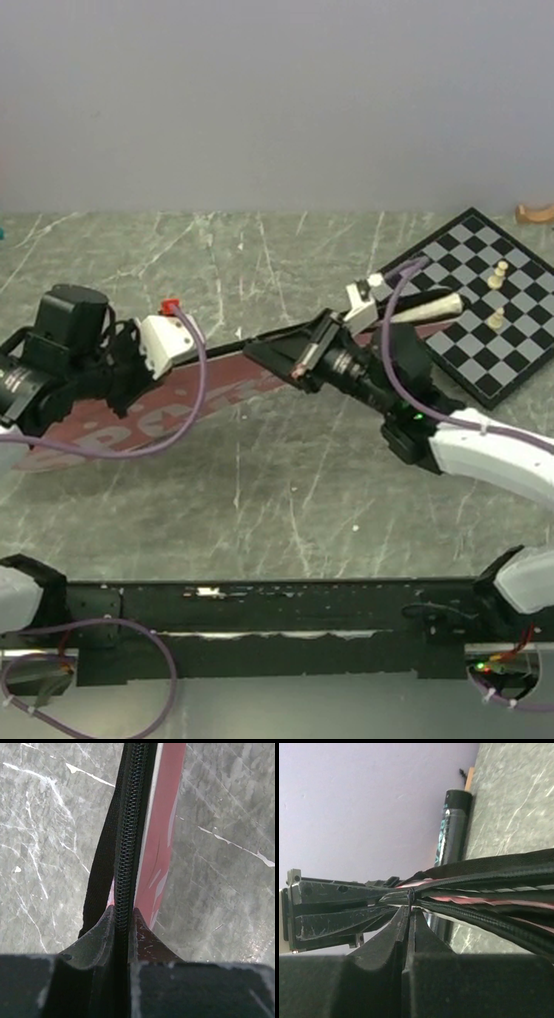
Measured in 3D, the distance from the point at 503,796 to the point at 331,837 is 17 inches.
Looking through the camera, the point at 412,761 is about 26 inches away.
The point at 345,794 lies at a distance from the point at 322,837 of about 5 inches.
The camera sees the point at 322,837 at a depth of 26 inches.
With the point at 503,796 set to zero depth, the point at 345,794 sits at 6 inches.
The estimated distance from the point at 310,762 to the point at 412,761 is 10 inches.
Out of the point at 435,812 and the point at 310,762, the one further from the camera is the point at 435,812.
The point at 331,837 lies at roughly 26 inches from the camera.
